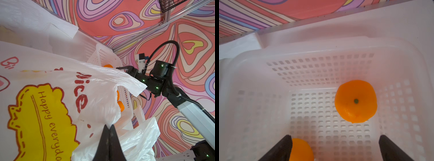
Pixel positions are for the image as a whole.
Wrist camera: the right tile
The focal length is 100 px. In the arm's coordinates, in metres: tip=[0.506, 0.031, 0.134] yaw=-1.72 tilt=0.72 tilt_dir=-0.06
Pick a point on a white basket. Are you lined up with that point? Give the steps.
White basket: at (336, 44)
Where the gripper would land if lowered vertically: (339, 125)
Gap right in the image ≈ 0.000 m
Gap up in the image ≈ 0.110 m
Image right, in the arm's axes = (cos(yaw), sin(yaw)) = (cos(-1.72), sin(-1.72)) = (-0.149, -0.989)
Image up, in the arm's axes = (-sin(yaw), cos(yaw)) = (0.989, -0.149)
Move = gap right · image right + gap up · image up = 0.000 · (-0.149, -0.989) + 0.110 · (0.989, -0.149) = (0.109, -0.016) m
Target = tip + move = (0.506, 0.031) + (0.109, -0.016) = (0.615, 0.015) m
Length of the move = √(0.109² + (-0.016)²) = 0.110 m
Lined up (within 0.02 m)? 0.110 ≥ 0.02, so no
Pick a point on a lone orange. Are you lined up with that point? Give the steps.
Lone orange: at (355, 101)
Where the gripper would land if lowered vertically: (339, 125)
Gap right in the image ≈ 0.028 m
Gap up in the image ≈ 0.043 m
Image right, in the arm's axes = (cos(yaw), sin(yaw)) = (cos(-1.72), sin(-1.72)) = (-0.149, -0.989)
Image up, in the arm's axes = (-sin(yaw), cos(yaw)) = (0.989, -0.149)
Move = gap right · image right + gap up · image up = 0.028 · (-0.149, -0.989) + 0.043 · (0.989, -0.149) = (0.038, -0.034) m
Target = tip + move = (0.506, 0.031) + (0.038, -0.034) = (0.544, -0.003) m
Length of the move = √(0.038² + (-0.034)²) = 0.051 m
Lined up (within 0.02 m)? 0.051 ≥ 0.02, so no
